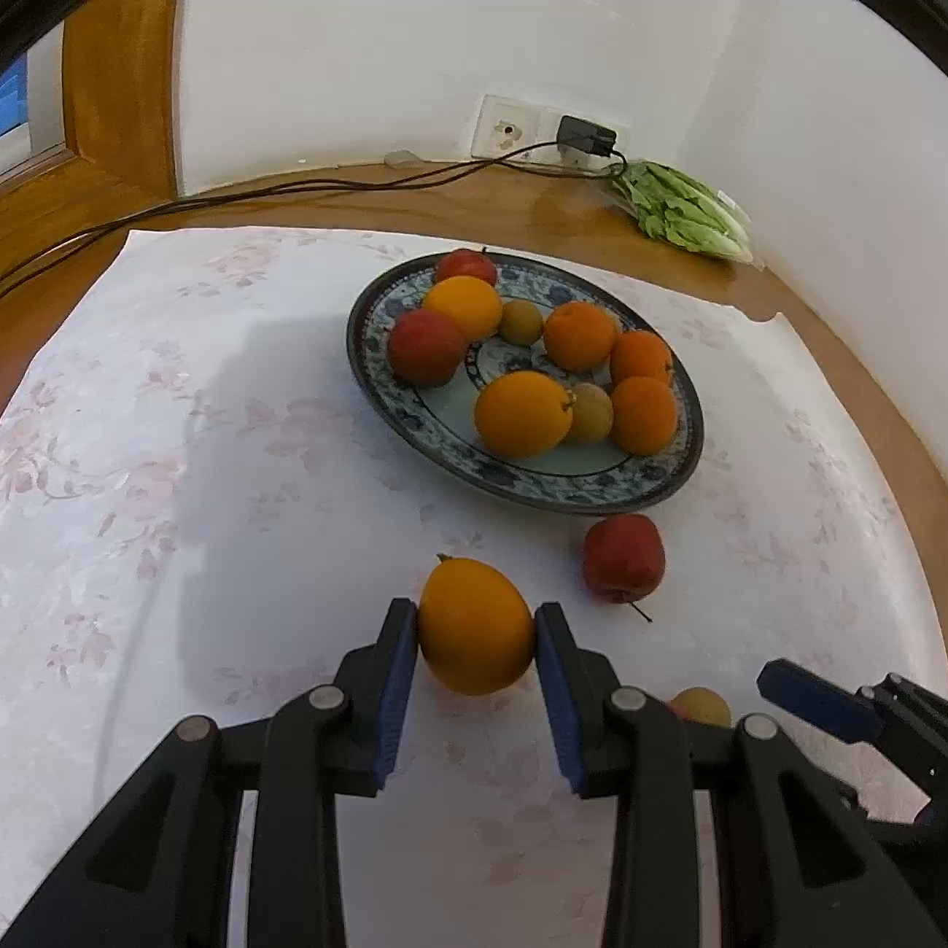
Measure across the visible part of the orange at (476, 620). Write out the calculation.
True span ≈ 3.6 cm
Opposite edges: (465, 695), (486, 564)
Apparent span = √((486 − 465)² + (695 − 564)²) = 133 px
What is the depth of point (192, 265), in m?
0.214
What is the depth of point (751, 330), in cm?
32.6
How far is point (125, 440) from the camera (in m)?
0.144
